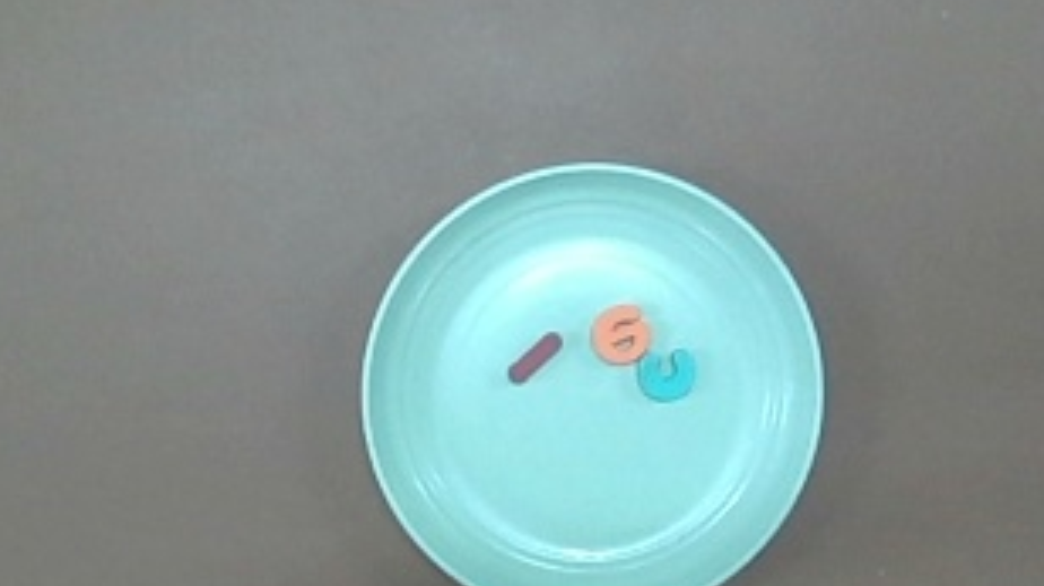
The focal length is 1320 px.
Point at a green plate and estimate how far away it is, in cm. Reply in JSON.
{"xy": [571, 496], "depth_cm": 58.3}
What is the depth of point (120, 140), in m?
0.571
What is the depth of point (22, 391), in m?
0.582
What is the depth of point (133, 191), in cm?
57.3
